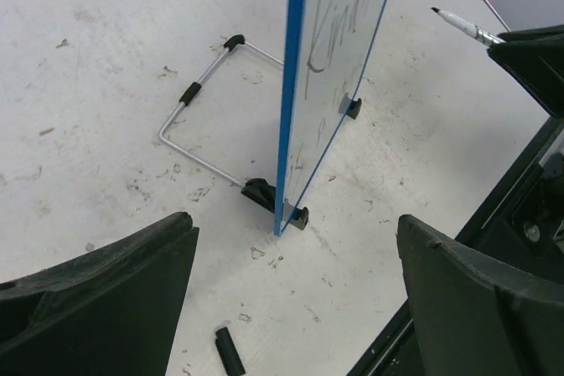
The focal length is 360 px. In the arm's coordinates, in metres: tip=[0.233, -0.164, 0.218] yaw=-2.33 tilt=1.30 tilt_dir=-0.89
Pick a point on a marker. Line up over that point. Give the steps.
Marker: at (472, 30)
Where the gripper would land: (210, 277)
Offset right in the picture: about 0.172 m
Offset up in the picture: about 0.195 m
Picture right, in the arm's axes = (cos(yaw), sin(yaw)) = (cos(-2.33), sin(-2.33)) = (-0.688, -0.725)
Picture up, in the arm's axes = (-sin(yaw), cos(yaw)) = (0.725, -0.688)
Move = offset right * picture right + offset up * picture up = 0.172 * (-0.688, -0.725) + 0.195 * (0.725, -0.688) = (0.023, -0.259) m
Goal = tip + move = (0.233, -0.164) + (0.023, -0.259) = (0.256, -0.423) m
Length of the move = sqrt(0.023^2 + (-0.259)^2) = 0.260 m
Already lined up (within 0.02 m)? 0.260 >= 0.02, so no
